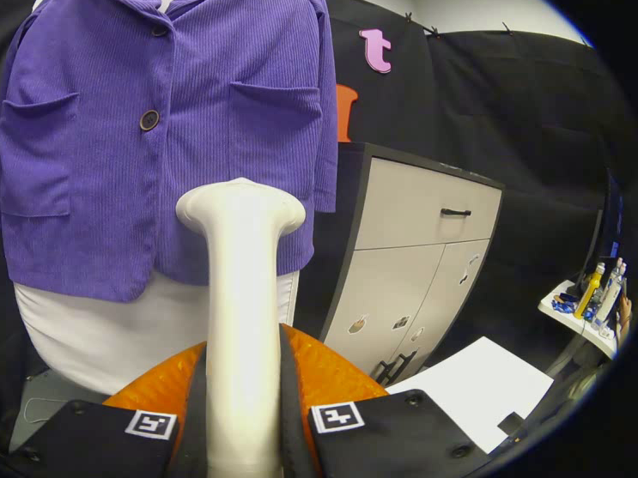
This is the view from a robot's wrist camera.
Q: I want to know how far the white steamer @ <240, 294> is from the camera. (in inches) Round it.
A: 5 in, roughly.
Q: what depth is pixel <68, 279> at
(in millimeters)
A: I'd estimate 194 mm.
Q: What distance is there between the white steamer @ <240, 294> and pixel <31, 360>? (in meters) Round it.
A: That's roughly 1.22 m.
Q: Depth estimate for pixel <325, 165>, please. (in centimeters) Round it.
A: 35 cm.
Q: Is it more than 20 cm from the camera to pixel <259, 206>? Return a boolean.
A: false
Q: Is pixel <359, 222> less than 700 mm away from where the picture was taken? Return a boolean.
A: true
